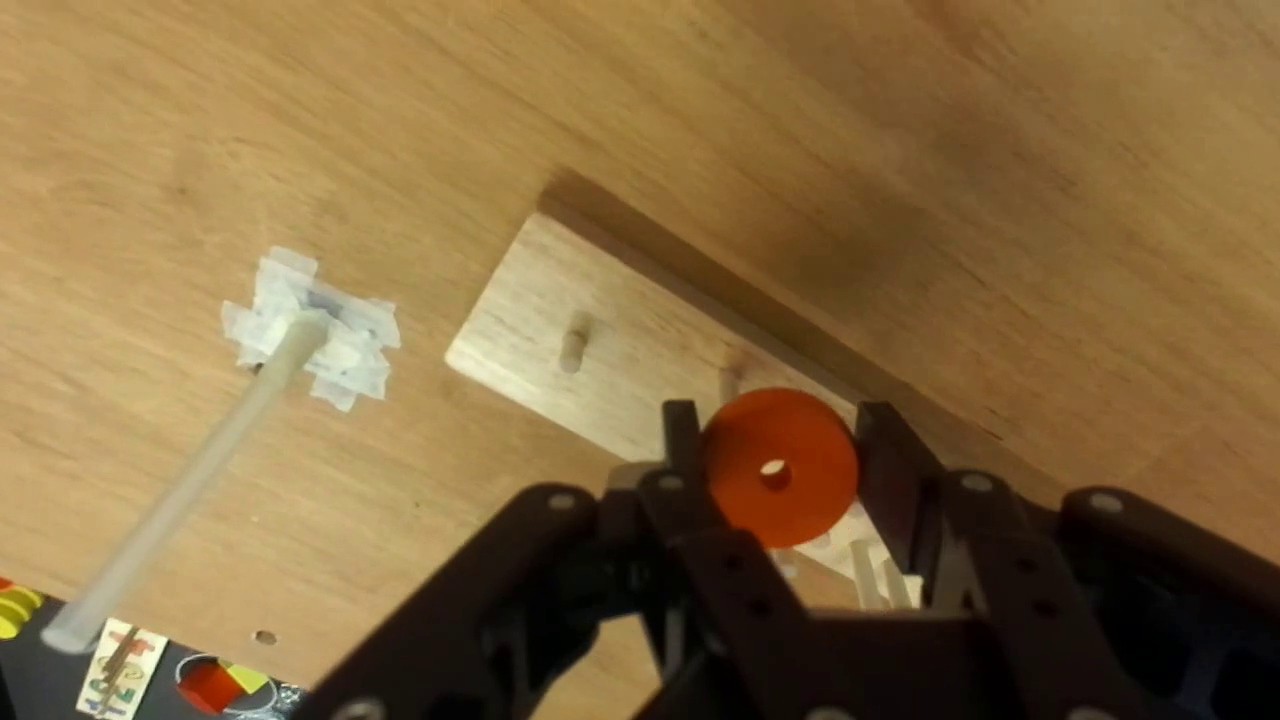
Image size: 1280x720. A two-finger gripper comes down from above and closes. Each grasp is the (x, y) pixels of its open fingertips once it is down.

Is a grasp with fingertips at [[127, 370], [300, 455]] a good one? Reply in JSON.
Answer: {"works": false, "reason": "misses"}

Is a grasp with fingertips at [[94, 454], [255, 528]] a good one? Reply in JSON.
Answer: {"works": true}

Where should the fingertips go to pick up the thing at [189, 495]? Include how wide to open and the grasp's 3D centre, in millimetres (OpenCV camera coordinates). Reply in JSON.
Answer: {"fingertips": [[94, 474], [240, 534]], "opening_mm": 30, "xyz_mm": [-99, 30, 153]}

